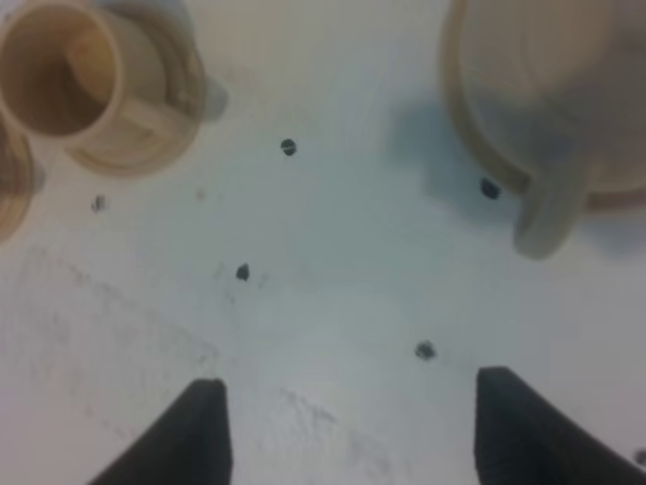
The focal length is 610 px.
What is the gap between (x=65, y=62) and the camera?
0.801 feet

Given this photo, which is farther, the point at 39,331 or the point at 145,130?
the point at 39,331

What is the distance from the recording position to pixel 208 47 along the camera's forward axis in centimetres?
25.5

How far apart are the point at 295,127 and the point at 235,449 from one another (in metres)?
0.138

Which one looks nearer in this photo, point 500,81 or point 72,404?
point 500,81

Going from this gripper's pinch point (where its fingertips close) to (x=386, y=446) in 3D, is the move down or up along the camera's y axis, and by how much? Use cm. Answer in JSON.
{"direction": "down", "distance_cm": 5.2}

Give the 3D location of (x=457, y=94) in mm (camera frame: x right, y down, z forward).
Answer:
(50, -56, 233)

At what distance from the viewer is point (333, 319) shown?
0.251 metres

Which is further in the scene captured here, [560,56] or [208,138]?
[208,138]

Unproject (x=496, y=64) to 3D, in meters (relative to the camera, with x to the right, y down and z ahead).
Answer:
(0.061, -0.064, 0.222)

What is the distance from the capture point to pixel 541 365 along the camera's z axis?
0.236 m

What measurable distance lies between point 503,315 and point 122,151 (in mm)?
165

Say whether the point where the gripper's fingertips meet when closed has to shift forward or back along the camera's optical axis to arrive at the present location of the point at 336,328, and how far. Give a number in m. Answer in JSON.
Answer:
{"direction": "forward", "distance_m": 0.131}

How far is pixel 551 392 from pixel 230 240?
14.0 cm

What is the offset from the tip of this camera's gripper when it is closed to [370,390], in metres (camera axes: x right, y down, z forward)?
(0.016, 0.030, 0.130)

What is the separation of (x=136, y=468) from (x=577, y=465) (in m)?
0.068

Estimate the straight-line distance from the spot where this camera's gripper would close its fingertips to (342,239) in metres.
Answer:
0.131

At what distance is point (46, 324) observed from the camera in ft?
0.924

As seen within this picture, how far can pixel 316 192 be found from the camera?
24.9 centimetres

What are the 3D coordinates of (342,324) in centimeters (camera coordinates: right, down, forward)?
(0.7, 3.3, 25.0)

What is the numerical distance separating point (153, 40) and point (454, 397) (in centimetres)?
19.0

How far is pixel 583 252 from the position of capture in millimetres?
229

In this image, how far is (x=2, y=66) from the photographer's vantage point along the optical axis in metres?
0.225

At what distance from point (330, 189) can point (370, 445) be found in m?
0.105

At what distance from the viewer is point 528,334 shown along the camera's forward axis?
23.6 cm
